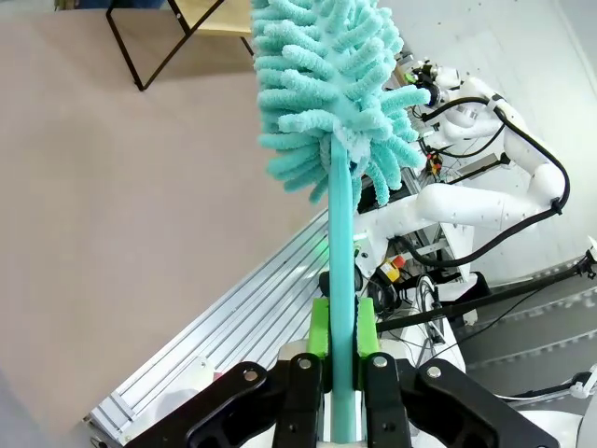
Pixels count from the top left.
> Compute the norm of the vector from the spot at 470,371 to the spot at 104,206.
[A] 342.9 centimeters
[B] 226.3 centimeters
[A]
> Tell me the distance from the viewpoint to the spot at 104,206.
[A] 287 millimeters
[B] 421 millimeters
[B]
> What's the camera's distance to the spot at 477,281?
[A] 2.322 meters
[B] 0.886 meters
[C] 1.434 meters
[A]
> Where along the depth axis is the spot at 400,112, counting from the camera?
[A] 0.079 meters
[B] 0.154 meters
[B]
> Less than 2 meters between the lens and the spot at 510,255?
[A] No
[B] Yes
[A]
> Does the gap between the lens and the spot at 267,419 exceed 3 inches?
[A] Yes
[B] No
[A]
